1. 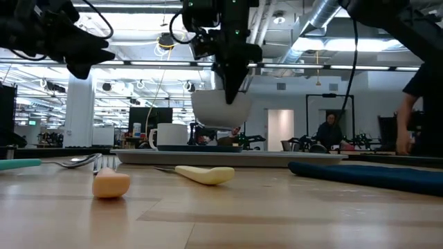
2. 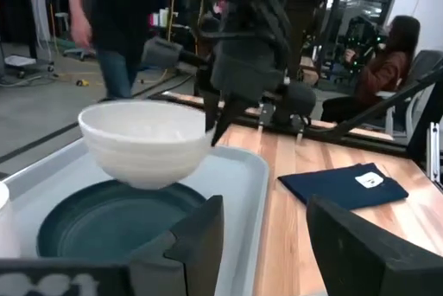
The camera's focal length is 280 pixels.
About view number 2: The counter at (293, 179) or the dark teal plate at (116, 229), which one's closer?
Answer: dark teal plate
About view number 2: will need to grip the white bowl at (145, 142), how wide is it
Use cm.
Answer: 11.9
